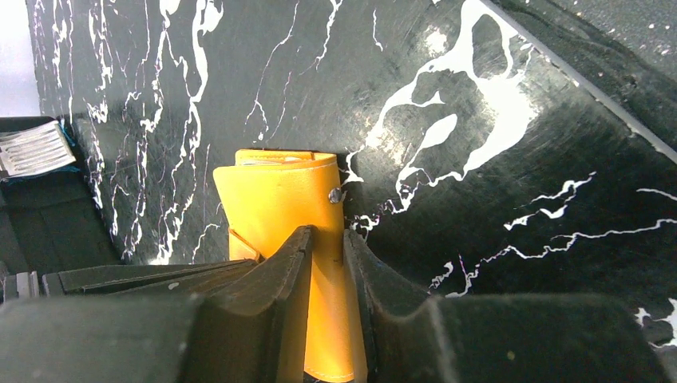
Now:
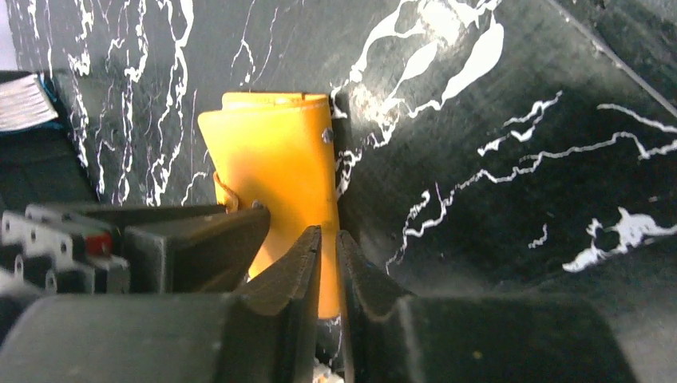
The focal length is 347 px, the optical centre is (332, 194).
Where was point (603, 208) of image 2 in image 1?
[650, 297]
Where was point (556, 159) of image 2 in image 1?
[592, 240]
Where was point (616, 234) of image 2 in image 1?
[668, 326]
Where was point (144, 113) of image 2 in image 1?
[158, 163]
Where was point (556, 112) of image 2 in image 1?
[590, 193]
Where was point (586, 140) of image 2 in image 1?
[626, 223]
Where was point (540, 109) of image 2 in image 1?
[572, 188]
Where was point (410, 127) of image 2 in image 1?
[430, 196]
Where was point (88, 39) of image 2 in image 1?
[106, 90]
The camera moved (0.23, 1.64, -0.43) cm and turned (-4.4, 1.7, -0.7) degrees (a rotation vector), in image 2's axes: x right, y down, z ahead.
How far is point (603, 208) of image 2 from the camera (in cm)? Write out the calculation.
Match in image 1: (650, 297)
Lens distortion: small
Corrected for the turn = (650, 297) rotated by (4.4, -1.7, 0.7) degrees = (625, 270)
Disparity in y = 270 − 208 = 62 px
Pixels from centre = 270 − 194 = 76 px
Depth = (focal length × move down − pixels from centre × move ahead) / disparity = (347 × 1.64 − 76 × (-0.43)) / 62 = (569.08 − (-32.68)) / 62 = 601.76 / 62 = 9.7 cm
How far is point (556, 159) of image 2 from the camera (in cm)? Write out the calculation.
Match in image 1: (592, 240)
Lens distortion: small
Corrected for the turn = (592, 240) rotated by (4.4, -1.7, 0.7) degrees = (574, 215)
Disparity in y = 215 − 159 = 56 px
Pixels from centre = 215 − 194 = 21 px
Depth = (focal length × move down − pixels from centre × move ahead) / disparity = (347 × 1.64 − 21 × (-0.43)) / 56 = (569.08 − (-9.03)) / 56 = 578.11 / 56 = 10.3 cm
